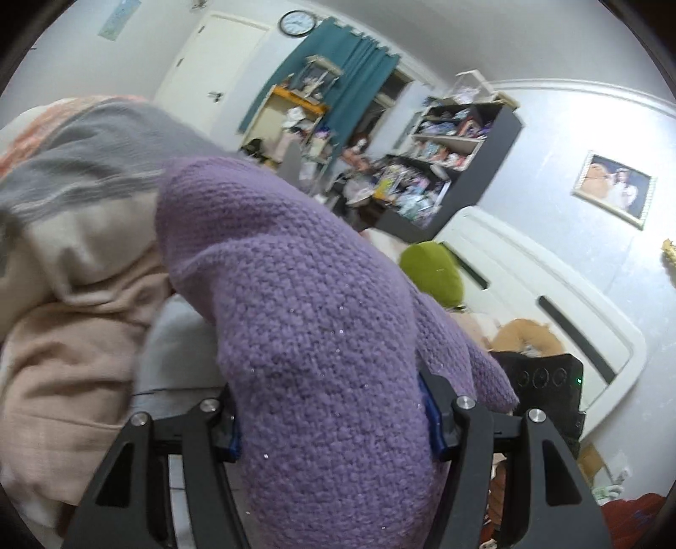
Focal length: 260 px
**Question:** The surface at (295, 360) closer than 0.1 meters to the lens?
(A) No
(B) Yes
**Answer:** (B)

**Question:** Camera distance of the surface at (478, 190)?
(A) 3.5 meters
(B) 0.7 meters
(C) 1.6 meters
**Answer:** (C)

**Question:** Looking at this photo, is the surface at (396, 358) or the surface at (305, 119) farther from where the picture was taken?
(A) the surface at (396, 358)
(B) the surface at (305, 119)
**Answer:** (B)

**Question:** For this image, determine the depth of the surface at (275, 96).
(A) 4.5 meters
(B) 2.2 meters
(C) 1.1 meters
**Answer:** (B)

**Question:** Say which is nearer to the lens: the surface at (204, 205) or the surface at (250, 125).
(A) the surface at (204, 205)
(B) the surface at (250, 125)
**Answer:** (A)

